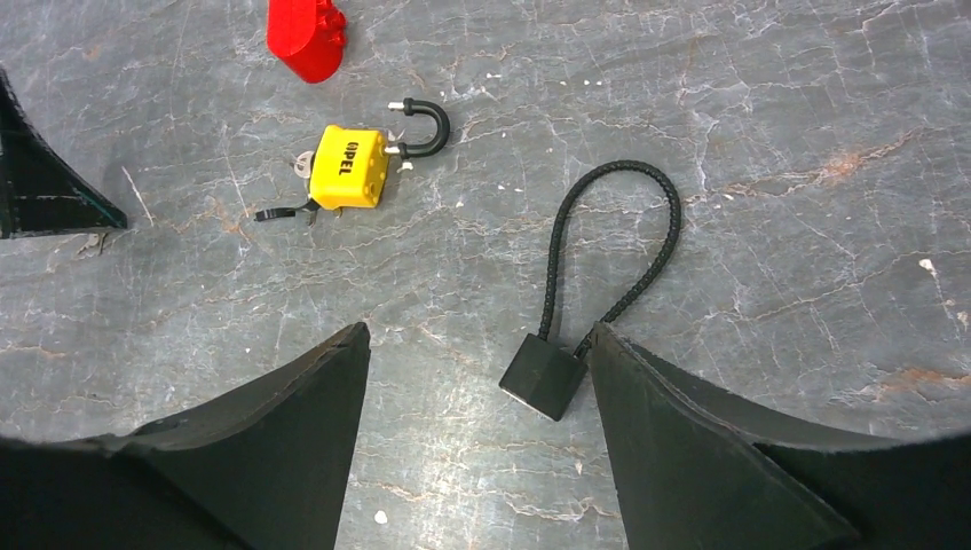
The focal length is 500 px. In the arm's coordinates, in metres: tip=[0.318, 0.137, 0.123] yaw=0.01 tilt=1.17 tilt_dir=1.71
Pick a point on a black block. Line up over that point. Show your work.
Black block: pixel (541, 380)
Where the gripper would land: (541, 361)
Gap right in the image ≈ -0.001 m
Gap up in the image ≈ -0.009 m
Image right, in the arm's axes = (cos(yaw), sin(yaw)) = (cos(0.01), sin(0.01)) = (1.000, 0.010)
Image up, in the arm's axes = (-sin(yaw), cos(yaw)) = (-0.010, 1.000)
Move = gap right × image right + gap up × image up = -0.001 × (1.000, 0.010) + (-0.009) × (-0.010, 1.000) = (-0.001, -0.009) m
New position = tip + move = (0.318, 0.137) + (-0.001, -0.009) = (0.317, 0.128) m
Length of the move = √((-0.001)² + (-0.009)²) = 0.009 m
Lined up before the move (within 0.02 m)? 0.009 < 0.02, so yes
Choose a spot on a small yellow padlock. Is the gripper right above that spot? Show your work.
Small yellow padlock: pixel (352, 157)
Where the gripper would land: (541, 361)
Gap right in the image ≈ -0.106 m
Gap up in the image ≈ 0.121 m
Image right, in the arm's axes = (cos(yaw), sin(yaw)) = (cos(0.01), sin(0.01)) = (1.000, 0.010)
Image up, in the arm's axes = (-sin(yaw), cos(yaw)) = (-0.010, 1.000)
Move = gap right × image right + gap up × image up = -0.106 × (1.000, 0.010) + 0.121 × (-0.010, 1.000) = (-0.107, 0.120) m
New position = tip + move = (0.318, 0.137) + (-0.107, 0.120) = (0.211, 0.257) m
Length of the move = √((-0.107)² + 0.120²) = 0.161 m
Lined up (within 0.02 m)? 0.161 ≥ 0.02, so no
